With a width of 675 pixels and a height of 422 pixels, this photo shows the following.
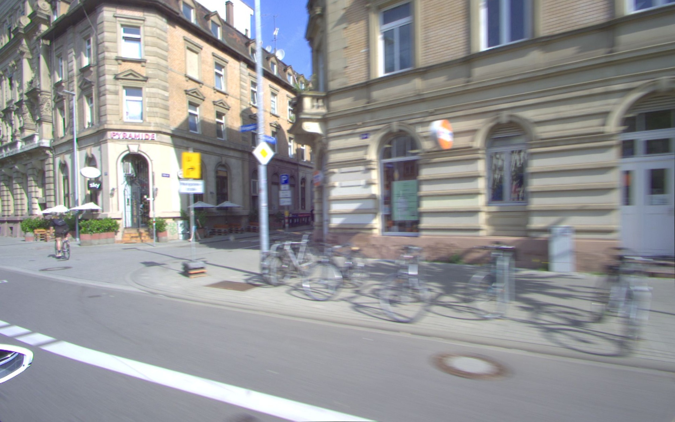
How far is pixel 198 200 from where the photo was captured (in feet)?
78.6

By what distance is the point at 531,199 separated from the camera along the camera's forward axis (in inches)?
336

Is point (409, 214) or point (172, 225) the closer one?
point (409, 214)

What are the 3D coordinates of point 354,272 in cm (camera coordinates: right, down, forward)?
(35, 107, 705)

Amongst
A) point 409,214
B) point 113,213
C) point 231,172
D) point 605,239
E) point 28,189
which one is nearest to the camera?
point 605,239

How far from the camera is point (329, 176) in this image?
11703 mm

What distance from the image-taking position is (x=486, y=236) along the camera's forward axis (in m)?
8.97

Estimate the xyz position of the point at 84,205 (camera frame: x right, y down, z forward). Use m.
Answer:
(-14.62, -0.64, 19.93)

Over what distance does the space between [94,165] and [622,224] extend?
25556 mm

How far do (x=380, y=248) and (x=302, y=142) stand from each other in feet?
17.9

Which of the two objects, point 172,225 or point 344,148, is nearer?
point 344,148

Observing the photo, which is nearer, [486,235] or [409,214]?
[486,235]

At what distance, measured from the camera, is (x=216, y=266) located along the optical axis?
33.0 ft

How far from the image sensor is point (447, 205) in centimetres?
949

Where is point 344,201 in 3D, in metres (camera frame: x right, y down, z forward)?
(0.22, -0.50, 11.29)

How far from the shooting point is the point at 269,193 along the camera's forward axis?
3052 cm

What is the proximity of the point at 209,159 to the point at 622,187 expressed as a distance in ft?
74.0

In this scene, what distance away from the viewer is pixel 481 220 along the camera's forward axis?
356 inches

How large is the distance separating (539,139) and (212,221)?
21132mm

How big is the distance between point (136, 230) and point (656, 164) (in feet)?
74.7

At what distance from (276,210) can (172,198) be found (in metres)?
11.5

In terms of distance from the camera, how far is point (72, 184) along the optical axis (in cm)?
2359

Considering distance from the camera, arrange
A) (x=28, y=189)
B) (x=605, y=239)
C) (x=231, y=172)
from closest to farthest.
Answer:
(x=605, y=239) < (x=231, y=172) < (x=28, y=189)
